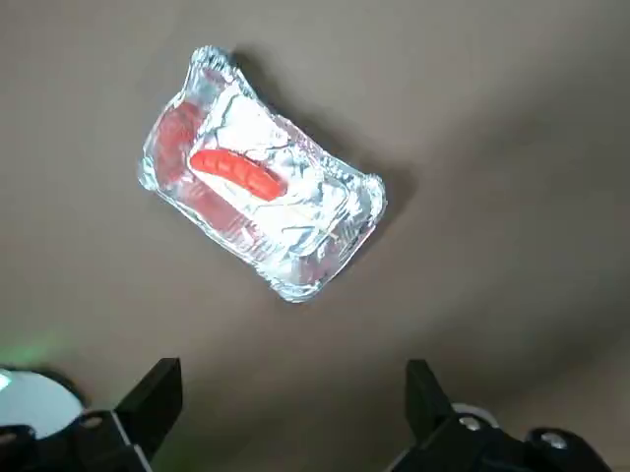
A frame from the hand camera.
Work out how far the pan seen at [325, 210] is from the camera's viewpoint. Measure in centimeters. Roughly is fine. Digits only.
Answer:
40
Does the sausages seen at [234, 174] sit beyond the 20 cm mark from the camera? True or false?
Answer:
true
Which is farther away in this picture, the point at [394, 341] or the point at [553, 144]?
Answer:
point at [394, 341]
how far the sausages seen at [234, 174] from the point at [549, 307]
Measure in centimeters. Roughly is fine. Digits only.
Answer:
36
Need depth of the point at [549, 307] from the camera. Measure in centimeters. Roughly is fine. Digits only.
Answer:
40
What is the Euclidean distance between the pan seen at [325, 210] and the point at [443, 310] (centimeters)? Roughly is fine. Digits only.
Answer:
17
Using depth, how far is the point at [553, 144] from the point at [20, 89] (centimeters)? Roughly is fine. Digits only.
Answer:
56
